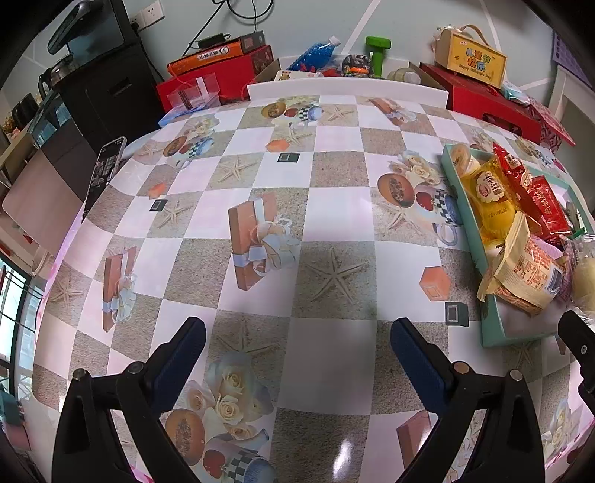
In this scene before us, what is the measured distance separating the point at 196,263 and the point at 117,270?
0.12 metres

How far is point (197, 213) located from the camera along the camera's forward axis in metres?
0.23

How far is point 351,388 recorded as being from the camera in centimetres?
13.2

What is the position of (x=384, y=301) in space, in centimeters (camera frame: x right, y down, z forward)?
(6.5, 3.4, 15.9)

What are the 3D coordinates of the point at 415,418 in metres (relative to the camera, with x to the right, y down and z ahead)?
(0.082, 0.112, 0.112)

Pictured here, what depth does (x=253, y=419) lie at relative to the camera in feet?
0.42

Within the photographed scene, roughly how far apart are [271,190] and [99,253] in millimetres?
240

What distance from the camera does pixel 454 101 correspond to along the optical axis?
1.065 feet

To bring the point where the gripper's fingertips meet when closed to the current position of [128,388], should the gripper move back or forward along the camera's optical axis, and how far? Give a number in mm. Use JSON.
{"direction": "back", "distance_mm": 81}

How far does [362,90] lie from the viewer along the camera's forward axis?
33.3 centimetres

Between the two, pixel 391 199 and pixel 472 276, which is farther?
pixel 391 199

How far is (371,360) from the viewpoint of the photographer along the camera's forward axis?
14.0 cm

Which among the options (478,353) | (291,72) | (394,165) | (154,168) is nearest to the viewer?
(478,353)

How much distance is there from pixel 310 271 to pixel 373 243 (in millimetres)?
58

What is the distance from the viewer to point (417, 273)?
16.6cm

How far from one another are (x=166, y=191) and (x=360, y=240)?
251 mm

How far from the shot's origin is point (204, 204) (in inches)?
9.30

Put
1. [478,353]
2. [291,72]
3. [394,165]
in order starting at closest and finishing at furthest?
[478,353]
[394,165]
[291,72]

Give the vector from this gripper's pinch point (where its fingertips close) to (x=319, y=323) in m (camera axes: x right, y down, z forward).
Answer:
(0.017, 0.014, 0.028)

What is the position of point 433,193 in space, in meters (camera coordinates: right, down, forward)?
(0.146, -0.067, 0.207)

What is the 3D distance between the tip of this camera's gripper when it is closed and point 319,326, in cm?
3.5

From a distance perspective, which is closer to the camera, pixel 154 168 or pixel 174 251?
pixel 174 251

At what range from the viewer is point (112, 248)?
0.23 meters

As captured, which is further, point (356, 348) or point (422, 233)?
point (422, 233)

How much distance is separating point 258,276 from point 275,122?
24.9 cm

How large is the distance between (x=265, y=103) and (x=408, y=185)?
0.922 feet

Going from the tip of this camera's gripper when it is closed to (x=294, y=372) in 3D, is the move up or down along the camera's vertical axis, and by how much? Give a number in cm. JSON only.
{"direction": "down", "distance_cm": 4.5}
